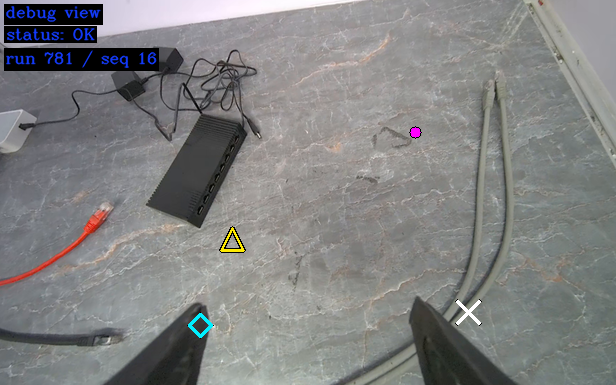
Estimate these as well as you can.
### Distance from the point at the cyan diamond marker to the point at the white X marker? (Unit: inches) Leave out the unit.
9.4

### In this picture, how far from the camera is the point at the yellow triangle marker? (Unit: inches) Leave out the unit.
11.5

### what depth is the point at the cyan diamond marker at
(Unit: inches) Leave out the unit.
3.6

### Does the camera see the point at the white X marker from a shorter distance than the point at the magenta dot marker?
yes

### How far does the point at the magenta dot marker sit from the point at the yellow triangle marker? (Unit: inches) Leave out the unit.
10.5

